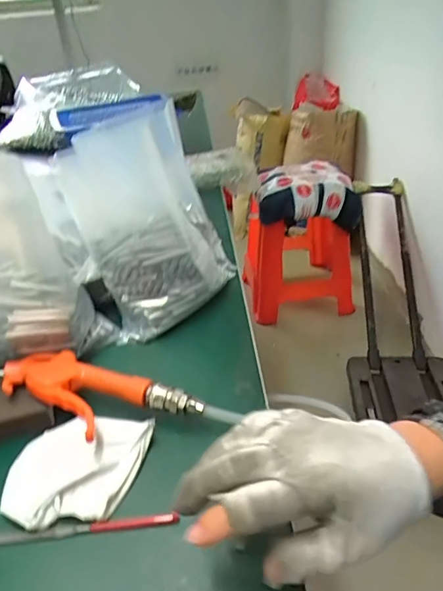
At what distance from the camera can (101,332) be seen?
0.520m

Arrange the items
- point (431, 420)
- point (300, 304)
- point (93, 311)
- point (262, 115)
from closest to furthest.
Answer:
point (431, 420)
point (93, 311)
point (300, 304)
point (262, 115)

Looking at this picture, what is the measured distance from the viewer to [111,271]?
51.3 centimetres

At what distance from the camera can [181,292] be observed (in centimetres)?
52.6

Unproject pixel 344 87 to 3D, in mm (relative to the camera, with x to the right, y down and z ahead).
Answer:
(579, -983, 2163)

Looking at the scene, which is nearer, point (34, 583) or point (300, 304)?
point (34, 583)

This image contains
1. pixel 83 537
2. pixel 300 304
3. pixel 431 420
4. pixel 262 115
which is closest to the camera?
pixel 431 420

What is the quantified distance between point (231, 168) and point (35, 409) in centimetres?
63.9

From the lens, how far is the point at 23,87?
60.68 inches

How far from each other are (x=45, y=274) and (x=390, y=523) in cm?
39.8

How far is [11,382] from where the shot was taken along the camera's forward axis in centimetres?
42.4

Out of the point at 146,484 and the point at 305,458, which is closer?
the point at 305,458

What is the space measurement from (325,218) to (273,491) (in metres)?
1.534

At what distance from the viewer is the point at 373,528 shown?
0.803 feet

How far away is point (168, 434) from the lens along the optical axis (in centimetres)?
40.4

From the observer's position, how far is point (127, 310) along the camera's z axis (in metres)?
0.520

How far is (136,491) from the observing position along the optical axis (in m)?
0.387

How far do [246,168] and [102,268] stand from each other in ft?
1.661

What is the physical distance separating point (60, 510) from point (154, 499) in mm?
79

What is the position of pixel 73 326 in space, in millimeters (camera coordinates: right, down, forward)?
(-154, 32, 477)

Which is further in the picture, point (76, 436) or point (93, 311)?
point (93, 311)

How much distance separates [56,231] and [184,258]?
0.657ft

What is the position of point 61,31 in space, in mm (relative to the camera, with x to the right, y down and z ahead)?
(-587, -968, 1679)
